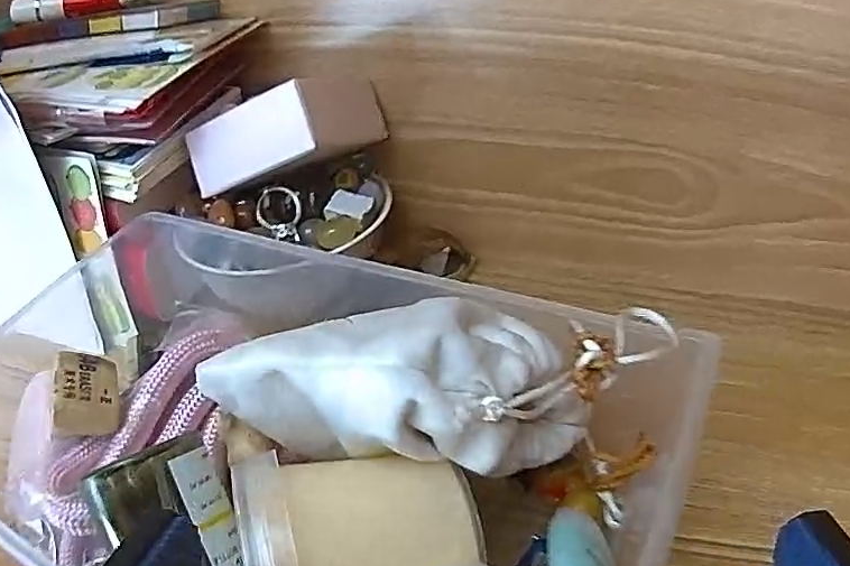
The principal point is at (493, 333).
With the camera at the origin and axes x right, y down, z forward, what are the coordinates of the white drawstring pouch in centimeters?
[-0.9, 1.4, 18.2]
